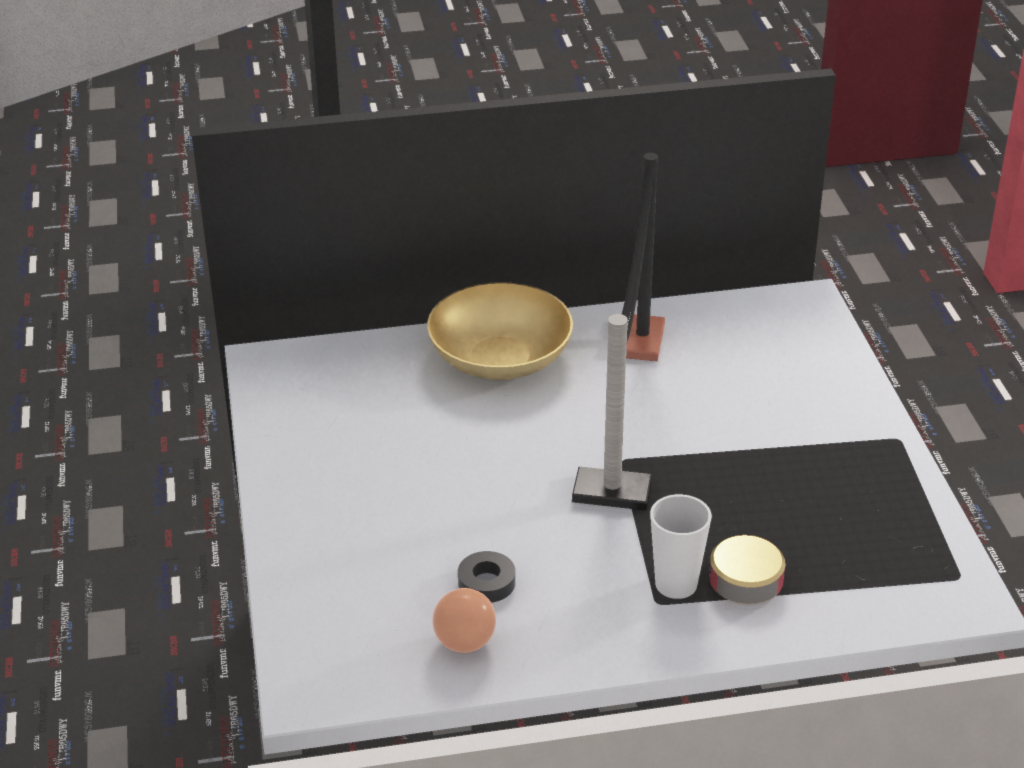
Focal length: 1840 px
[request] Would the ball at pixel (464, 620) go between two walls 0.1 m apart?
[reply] yes
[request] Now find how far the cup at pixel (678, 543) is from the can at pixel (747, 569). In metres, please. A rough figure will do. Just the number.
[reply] 0.1
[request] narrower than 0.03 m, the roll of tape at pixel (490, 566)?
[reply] no
